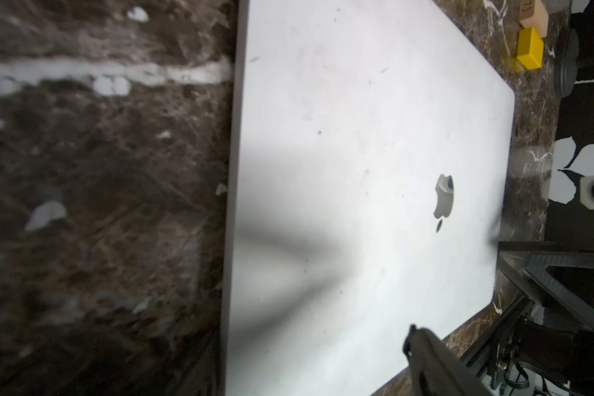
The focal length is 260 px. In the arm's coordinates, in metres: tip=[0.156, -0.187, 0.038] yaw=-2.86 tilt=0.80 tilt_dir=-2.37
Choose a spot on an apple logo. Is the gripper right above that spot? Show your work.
Apple logo: at (443, 188)
Where the gripper would land: (289, 320)
Gap right in the picture ≈ 0.128 m
Gap up in the picture ≈ 0.042 m
Picture right, in the arm's axes = (cos(yaw), sin(yaw)) = (cos(-2.86), sin(-2.86)) = (-0.961, -0.278)
Picture up, in the arm's axes = (-sin(yaw), cos(yaw)) = (0.278, -0.961)
Move = gap right · picture right + gap up · picture up = 0.128 · (-0.961, -0.278) + 0.042 · (0.278, -0.961) = (-0.111, -0.076) m
New position = tip + move = (0.156, -0.187) + (-0.111, -0.076) = (0.045, -0.263) m
Distance to move = √((-0.111)² + (-0.076)²) = 0.135 m
Lined up (within 0.02 m)? 0.135 ≥ 0.02, so no
